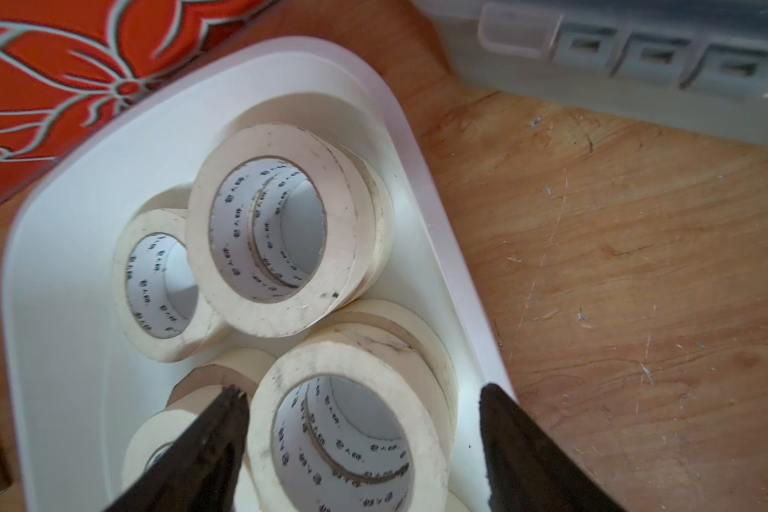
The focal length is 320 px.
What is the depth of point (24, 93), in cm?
29.4
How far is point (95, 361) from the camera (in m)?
0.279
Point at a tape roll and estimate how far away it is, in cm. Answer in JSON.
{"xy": [170, 322], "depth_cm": 27.8}
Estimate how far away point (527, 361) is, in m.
0.210
